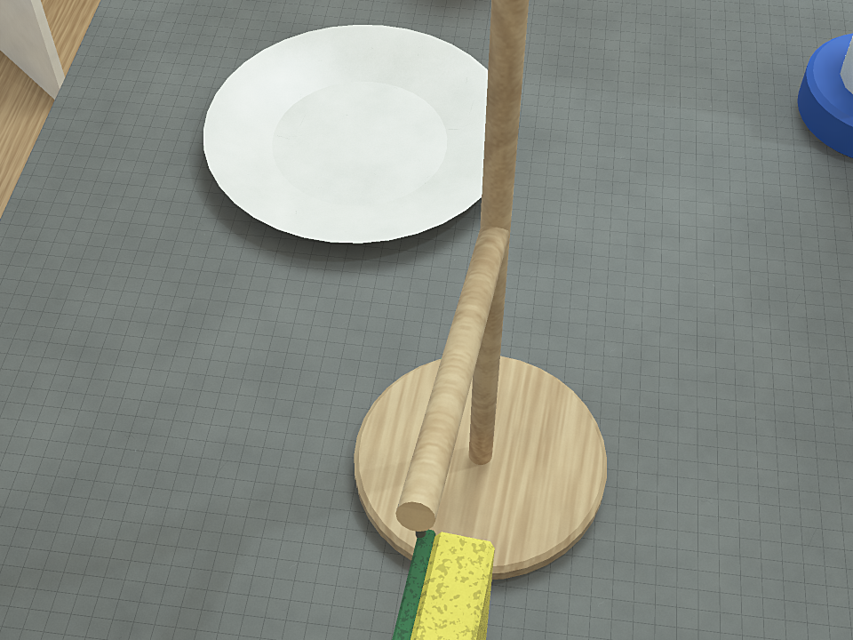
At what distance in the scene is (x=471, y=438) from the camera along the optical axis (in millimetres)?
698

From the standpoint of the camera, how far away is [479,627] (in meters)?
0.417

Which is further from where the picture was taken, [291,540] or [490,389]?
[291,540]

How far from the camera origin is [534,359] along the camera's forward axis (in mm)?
777

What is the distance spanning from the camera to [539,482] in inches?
27.84

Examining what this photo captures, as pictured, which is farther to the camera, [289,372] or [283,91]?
[283,91]

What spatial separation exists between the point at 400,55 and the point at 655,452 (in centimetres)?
38.4

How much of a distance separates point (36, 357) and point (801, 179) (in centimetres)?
54.5

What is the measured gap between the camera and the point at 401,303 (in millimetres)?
805

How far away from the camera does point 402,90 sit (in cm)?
92.4

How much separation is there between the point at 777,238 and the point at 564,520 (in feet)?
0.916

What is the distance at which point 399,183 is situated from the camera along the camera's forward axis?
2.839 ft

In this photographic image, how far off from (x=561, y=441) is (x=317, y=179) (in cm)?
27.6

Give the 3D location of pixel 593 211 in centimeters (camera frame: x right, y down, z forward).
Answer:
(11.9, -7.7, 85.4)

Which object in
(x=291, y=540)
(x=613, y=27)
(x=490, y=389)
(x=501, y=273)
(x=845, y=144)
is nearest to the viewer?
(x=501, y=273)

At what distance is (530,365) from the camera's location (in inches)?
29.85

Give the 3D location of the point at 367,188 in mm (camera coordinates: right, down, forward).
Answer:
(-42, -94, 862)
